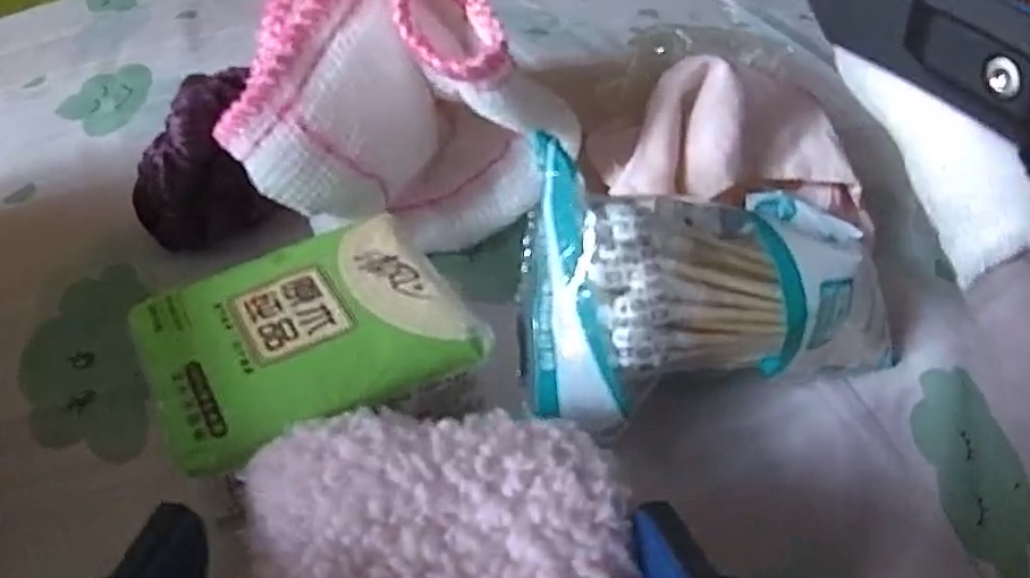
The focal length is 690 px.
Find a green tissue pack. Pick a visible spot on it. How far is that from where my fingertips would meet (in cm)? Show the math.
Where the fingertips would meet: pixel (412, 514), depth ≈ 13.1 cm
Green tissue pack: pixel (317, 329), depth ≈ 14.0 cm
Ahead = object depth − fingertip depth = 14.0 − 13.1 = 0.9 cm
Right of the fingertips ≈ -1.9 cm
Down from the fingertips ≈ -3.6 cm
Distance = √(ahead² + right² + down²) = √(0.9² + (-1.9)² + (-3.6)²) = 4.2 cm
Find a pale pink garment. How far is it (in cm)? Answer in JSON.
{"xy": [719, 134], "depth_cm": 16.9}
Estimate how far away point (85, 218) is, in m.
0.212
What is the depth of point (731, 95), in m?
0.168
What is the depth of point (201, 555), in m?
0.109
